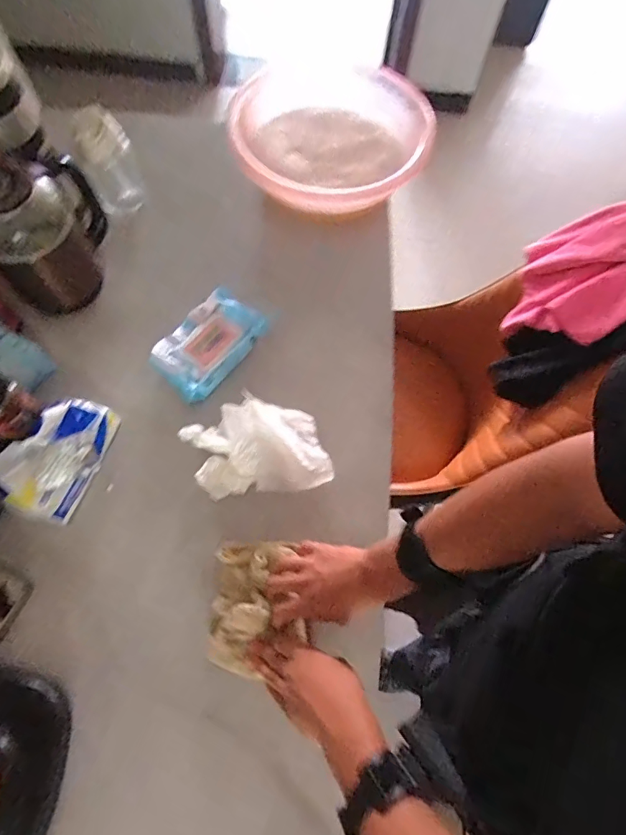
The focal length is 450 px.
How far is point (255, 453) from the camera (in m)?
0.615
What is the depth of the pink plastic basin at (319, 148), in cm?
81.6
